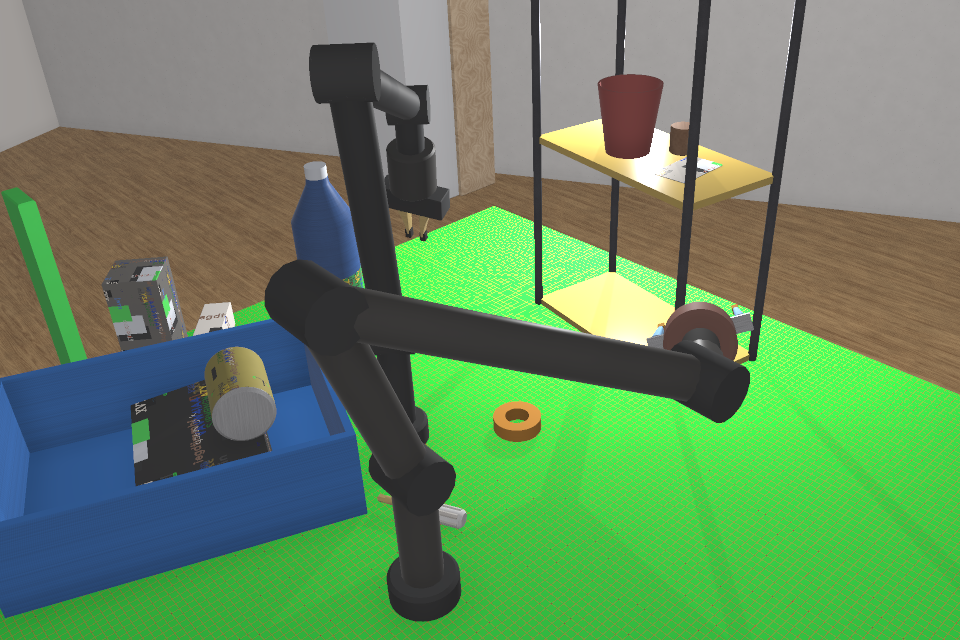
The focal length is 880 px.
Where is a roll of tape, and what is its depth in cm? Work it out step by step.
Pixel: (517, 429)
Edge pixels: (493, 421), (540, 421)
Span in pixels = 540 - 493 = 47 px
Physical span: about 6.2 cm
Depth = focal length * physical span / span in pixels = 880 * 6.2 / 47 = 116.1 cm
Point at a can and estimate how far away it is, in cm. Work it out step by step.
Pixel: (239, 394)
Edge pixels: (208, 399), (269, 387)
Span in pixels = sqrt((269 - 208)^2 + (399 - 387)^2) = 62 px
Physical span: about 7.2 cm
Depth = focal length * physical span / span in pixels = 880 * 7.2 / 62 = 102.2 cm
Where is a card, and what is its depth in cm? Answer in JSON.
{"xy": [679, 169], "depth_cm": 118.1}
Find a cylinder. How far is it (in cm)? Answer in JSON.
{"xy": [679, 138], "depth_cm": 121.3}
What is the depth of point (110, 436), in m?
1.206
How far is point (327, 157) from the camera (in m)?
4.521
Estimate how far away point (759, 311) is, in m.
1.252
